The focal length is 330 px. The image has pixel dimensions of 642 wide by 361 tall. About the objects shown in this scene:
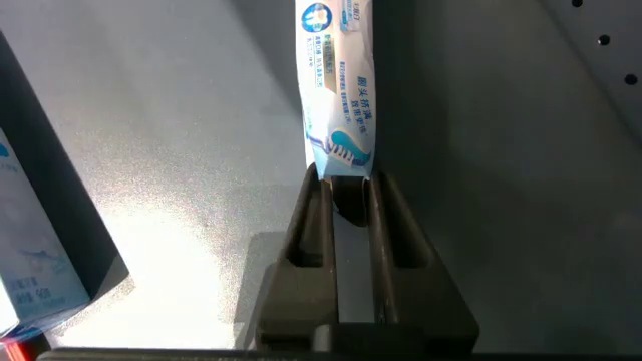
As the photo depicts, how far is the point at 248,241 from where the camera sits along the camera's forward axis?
0.469ft

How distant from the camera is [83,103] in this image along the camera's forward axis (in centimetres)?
14.6

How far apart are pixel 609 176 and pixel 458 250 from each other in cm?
8.5

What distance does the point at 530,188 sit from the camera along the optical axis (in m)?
0.162

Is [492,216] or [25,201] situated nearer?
[25,201]

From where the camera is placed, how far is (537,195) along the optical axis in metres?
0.162

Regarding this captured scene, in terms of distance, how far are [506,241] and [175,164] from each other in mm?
158

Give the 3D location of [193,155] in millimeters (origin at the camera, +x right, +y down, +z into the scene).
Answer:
(-56, -11, 148)

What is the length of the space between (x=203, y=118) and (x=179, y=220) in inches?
1.83

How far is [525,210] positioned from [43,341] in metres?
0.213

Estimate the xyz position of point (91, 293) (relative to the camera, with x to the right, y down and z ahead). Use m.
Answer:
(-0.089, 0.045, 0.131)

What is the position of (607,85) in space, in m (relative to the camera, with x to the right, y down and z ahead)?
(0.146, -0.047, 0.167)

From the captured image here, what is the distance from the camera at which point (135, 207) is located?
0.457ft

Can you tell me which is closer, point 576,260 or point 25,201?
point 25,201

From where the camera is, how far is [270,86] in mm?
153

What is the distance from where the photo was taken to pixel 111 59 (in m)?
0.152

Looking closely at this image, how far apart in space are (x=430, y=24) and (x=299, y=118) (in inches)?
3.45

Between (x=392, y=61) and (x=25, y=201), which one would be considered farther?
(x=392, y=61)

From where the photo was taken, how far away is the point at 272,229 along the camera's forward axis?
14.5 centimetres

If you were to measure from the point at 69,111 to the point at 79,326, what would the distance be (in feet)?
0.292

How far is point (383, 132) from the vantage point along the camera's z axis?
0.161 metres
